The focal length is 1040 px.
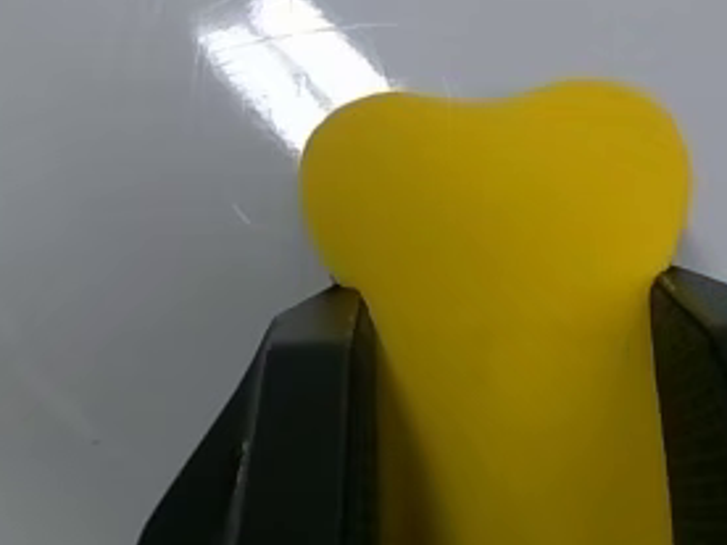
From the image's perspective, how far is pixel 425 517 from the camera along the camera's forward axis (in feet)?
0.303

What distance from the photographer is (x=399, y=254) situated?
0.320ft

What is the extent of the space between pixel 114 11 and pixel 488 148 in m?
0.051

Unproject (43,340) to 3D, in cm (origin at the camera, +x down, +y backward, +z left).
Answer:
(0.7, -11.6, 3.5)

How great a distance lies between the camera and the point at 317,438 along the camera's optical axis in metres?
0.072

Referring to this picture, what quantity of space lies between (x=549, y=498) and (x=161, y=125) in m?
0.061

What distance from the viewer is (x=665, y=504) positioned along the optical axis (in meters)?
0.090

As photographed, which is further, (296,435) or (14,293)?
(14,293)

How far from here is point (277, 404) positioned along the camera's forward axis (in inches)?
2.98

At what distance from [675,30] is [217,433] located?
0.237 feet

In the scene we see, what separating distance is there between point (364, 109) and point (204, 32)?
31 mm

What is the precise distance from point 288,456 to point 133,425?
4.6 cm

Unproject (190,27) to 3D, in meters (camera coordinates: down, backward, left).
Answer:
(-0.029, -0.122, 0.020)

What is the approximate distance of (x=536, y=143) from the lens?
99 millimetres

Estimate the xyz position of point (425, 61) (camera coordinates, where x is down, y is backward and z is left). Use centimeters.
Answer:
(-2.4, -11.9, -0.7)

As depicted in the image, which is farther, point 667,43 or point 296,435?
point 667,43

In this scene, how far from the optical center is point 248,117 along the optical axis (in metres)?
0.120

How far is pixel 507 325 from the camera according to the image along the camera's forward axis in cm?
9.5

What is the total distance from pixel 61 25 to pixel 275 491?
76 millimetres

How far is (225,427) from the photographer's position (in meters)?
0.078
